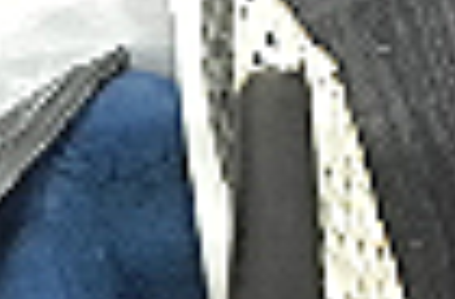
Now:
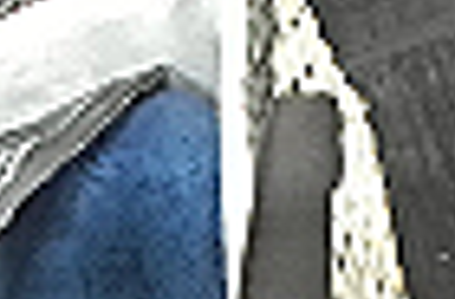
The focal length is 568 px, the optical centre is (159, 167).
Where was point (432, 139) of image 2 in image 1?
[402, 104]
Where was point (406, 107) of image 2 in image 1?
[371, 67]
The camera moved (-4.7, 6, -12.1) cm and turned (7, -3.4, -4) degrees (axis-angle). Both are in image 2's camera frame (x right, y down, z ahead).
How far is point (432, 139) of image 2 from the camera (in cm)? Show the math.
Same point in image 1: (402, 104)
Lens distortion: small
Corrected for the turn = (402, 104) rotated by (-7, 3.4, 4) degrees = (443, 192)
Parallax in y = 192 - 139 = 53 px
Pixels from centre = 192 - 167 = 25 px
Depth = (focal length * move down - pixels from centre * move ahead) / parallax = (568 * 6 - 25 * (-12.1)) / 53 = (3408 - (-302.5)) / 53 = 3710.5 / 53 = 70.0 cm
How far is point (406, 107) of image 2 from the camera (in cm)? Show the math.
Same point in image 1: (371, 67)
Lens distortion: small
Corrected for the turn = (371, 67) rotated by (-7, 3.4, 4) degrees = (412, 152)
Parallax in y = 152 - 107 = 45 px
Pixels from centre = 152 - 167 = -15 px
Depth = (focal length * move down - pixels from centre * move ahead) / parallax = (568 * 6 - (-15) * (-12.1)) / 45 = (3408 - 181.5) / 45 = 3226.5 / 45 = 71.7 cm
